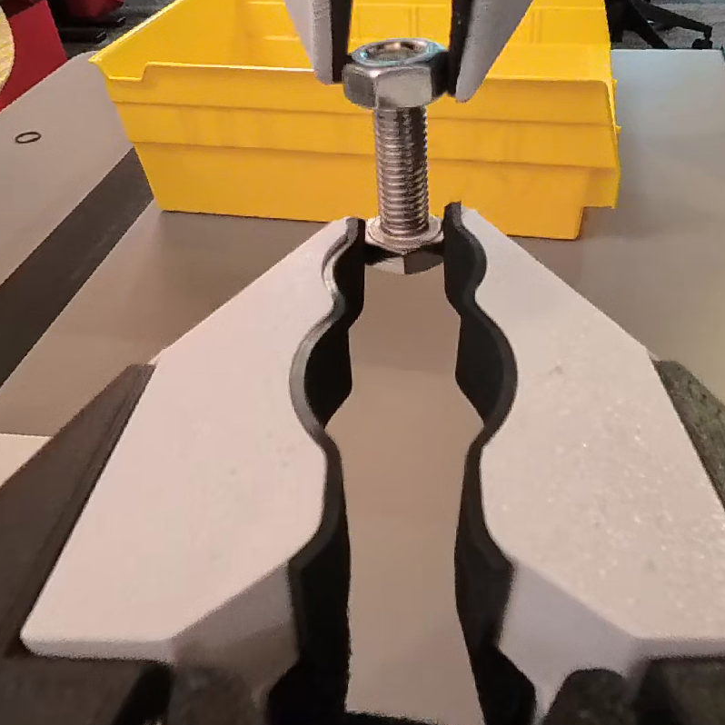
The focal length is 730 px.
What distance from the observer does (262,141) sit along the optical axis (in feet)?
1.348

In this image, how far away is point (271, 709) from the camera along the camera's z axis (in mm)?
240

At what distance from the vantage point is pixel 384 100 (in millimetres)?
118

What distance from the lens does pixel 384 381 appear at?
0.343 m

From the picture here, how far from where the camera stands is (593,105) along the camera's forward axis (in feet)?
1.138

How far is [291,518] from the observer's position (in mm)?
76

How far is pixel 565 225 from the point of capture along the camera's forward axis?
1.336 ft

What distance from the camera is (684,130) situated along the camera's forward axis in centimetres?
51.0
